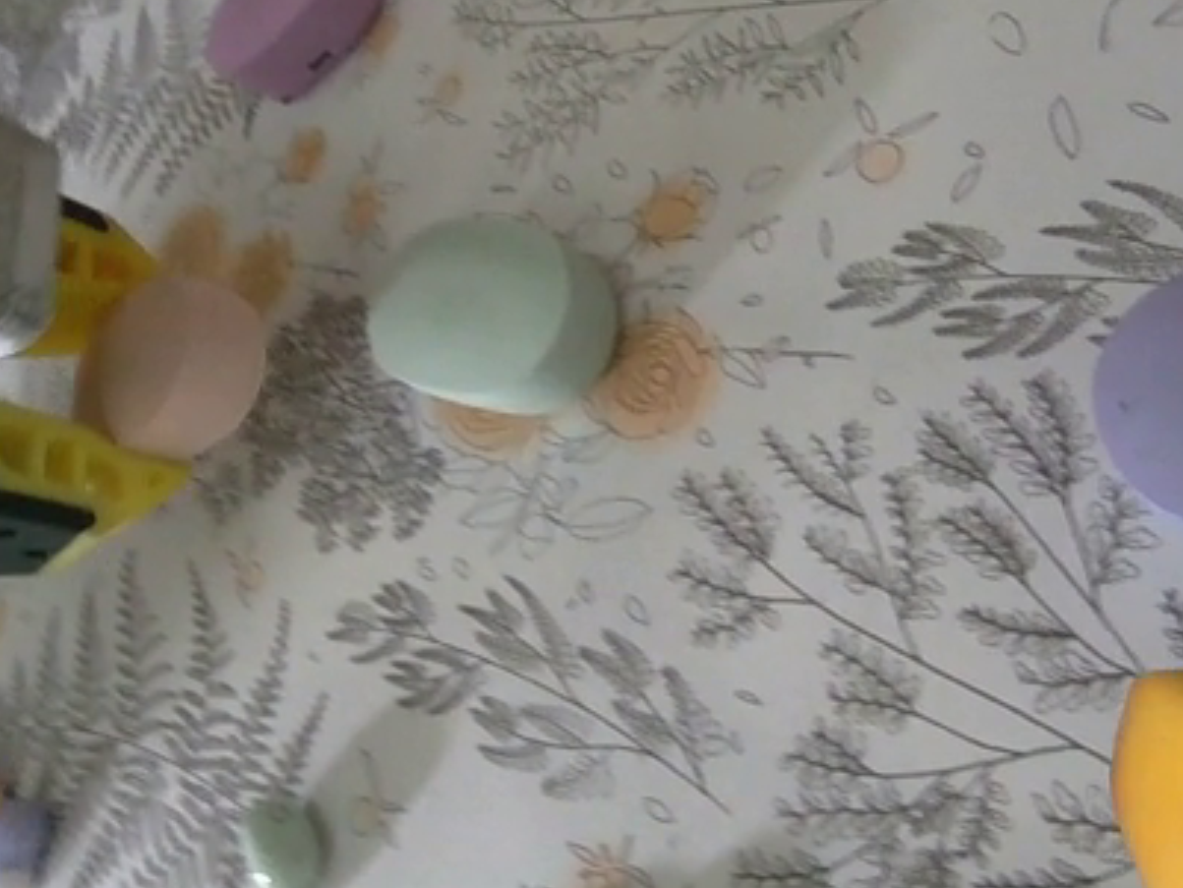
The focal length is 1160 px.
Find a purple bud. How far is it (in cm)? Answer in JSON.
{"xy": [16, 833], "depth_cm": 31.6}
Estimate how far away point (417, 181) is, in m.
0.315
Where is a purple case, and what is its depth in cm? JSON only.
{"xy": [296, 10], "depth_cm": 33.8}
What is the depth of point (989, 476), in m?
0.197
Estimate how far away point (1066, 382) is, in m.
0.194
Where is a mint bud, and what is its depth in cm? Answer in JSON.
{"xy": [284, 857], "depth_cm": 24.8}
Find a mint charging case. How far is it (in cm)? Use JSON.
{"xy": [494, 320], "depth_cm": 24.4}
